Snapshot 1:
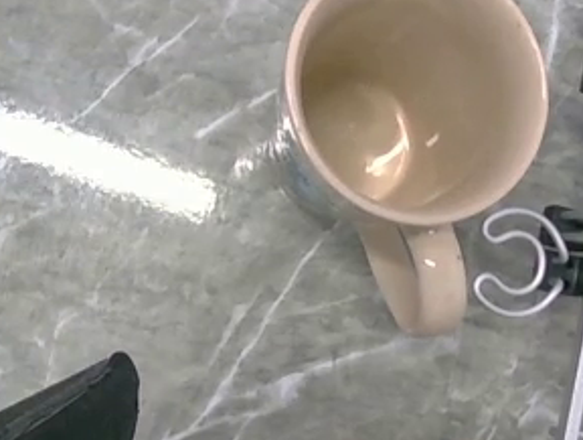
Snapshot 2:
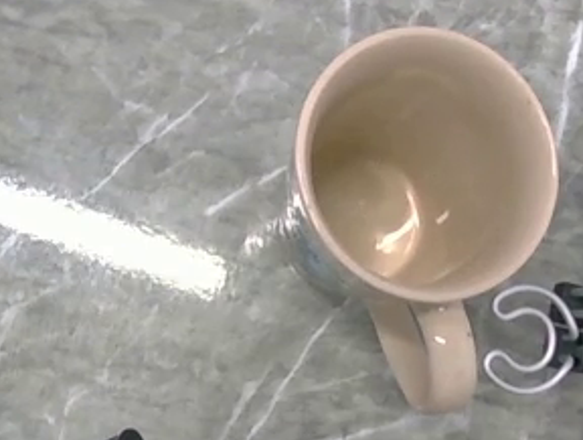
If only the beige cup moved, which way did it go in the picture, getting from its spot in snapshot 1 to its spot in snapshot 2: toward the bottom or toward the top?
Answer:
toward the bottom
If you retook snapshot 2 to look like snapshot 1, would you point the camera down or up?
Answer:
down
